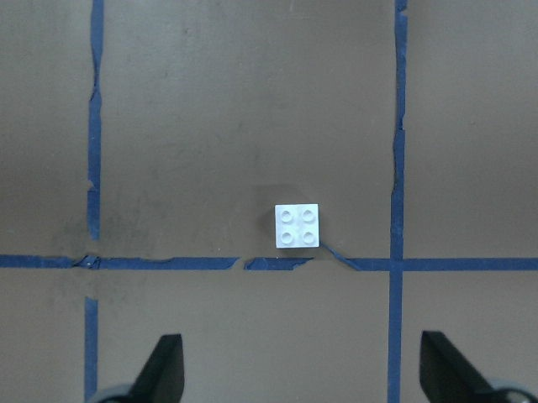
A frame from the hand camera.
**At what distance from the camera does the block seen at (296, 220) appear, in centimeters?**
Looks like 28.3 cm.

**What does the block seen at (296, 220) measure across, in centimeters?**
Maybe 3.1 cm.

